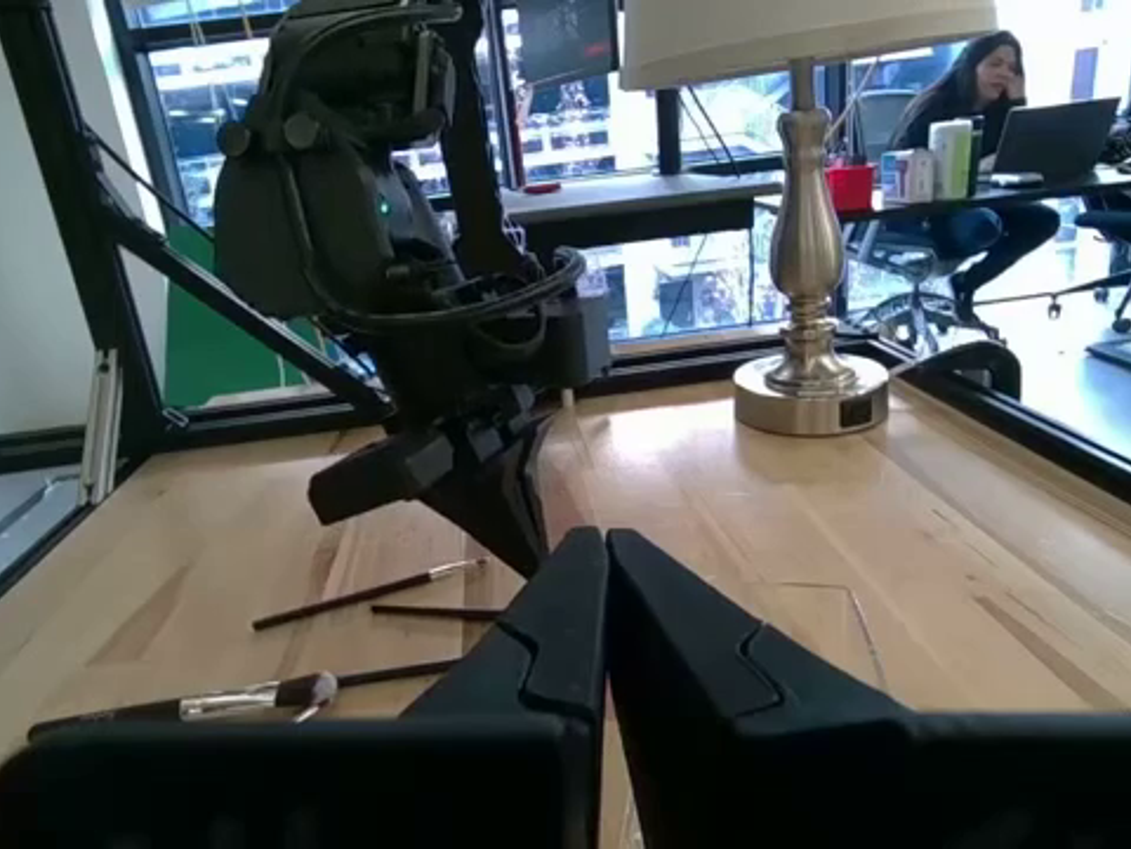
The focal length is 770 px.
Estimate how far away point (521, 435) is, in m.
0.371
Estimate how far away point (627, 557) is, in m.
0.095
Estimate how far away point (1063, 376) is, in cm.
316.8
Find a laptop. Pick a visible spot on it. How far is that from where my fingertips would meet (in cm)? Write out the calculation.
Where the fingertips would meet: pixel (616, 557), depth: about 10.9 cm
Laptop: pixel (1054, 133), depth: about 256.7 cm
Ahead = object depth - fingertip depth = 256.7 - 10.9 = 245.8 cm
Right of the fingertips: about 172.2 cm
Down from the fingertips: about -101.2 cm
Total distance = sqrt(ahead^2 + right^2 + down^2) = sqrt(245.8^2 + 172.2^2 + (-101.2)^2) = 316.7 cm
